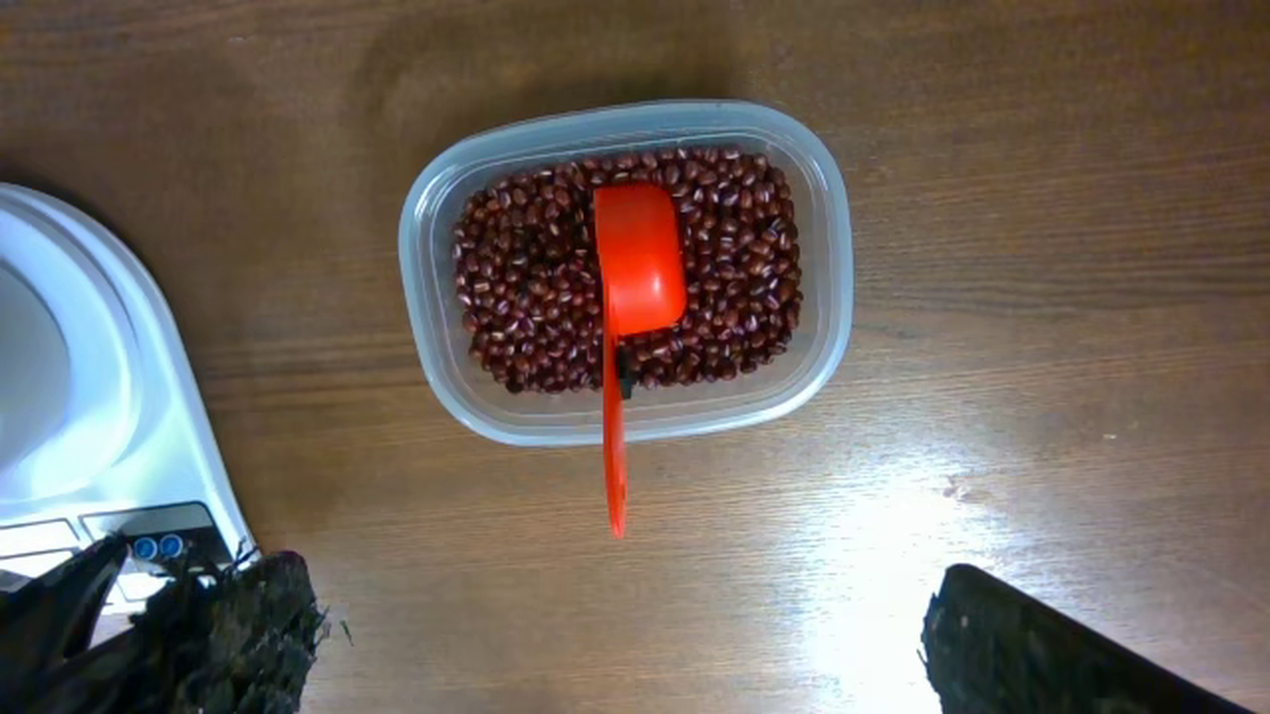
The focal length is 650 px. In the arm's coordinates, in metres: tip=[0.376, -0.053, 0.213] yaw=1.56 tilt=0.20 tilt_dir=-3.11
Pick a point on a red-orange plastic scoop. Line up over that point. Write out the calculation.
Red-orange plastic scoop: pixel (637, 235)
Going straight down, the gripper lands at: (635, 350)
Error right in the picture ≈ 0.001 m
Error up in the picture ≈ 0.046 m
Picture right, in the arm's axes = (cos(yaw), sin(yaw)) = (cos(1.56), sin(1.56)) = (0.011, 1.000)
Picture up, in the arm's axes = (-sin(yaw), cos(yaw)) = (-1.000, 0.011)
Move = error right * picture right + error up * picture up = 0.001 * (0.011, 1.000) + 0.046 * (-1.000, 0.011) = (-0.046, 0.002) m
New position = tip + move = (0.376, -0.053) + (-0.046, 0.002) = (0.330, -0.051) m
Length of the move = sqrt((-0.046)^2 + 0.002^2) = 0.046 m
Lined up to begin with (within 0.02 m)? 0.046 >= 0.02, so no
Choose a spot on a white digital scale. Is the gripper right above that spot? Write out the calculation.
White digital scale: pixel (112, 469)
Going straight down, the gripper lands at: (635, 350)
Error right in the picture ≈ -0.255 m
Error up in the picture ≈ -0.069 m
Picture right, in the arm's axes = (cos(yaw), sin(yaw)) = (cos(1.56), sin(1.56)) = (0.011, 1.000)
Picture up, in the arm's axes = (-sin(yaw), cos(yaw)) = (-1.000, 0.011)
Move = error right * picture right + error up * picture up = -0.255 * (0.011, 1.000) + (-0.069) * (-1.000, 0.011) = (0.066, -0.256) m
New position = tip + move = (0.376, -0.053) + (0.066, -0.256) = (0.442, -0.309) m
Length of the move = sqrt(0.066^2 + (-0.256)^2) = 0.264 m
Lined up (within 0.02 m)? 0.264 >= 0.02, so no
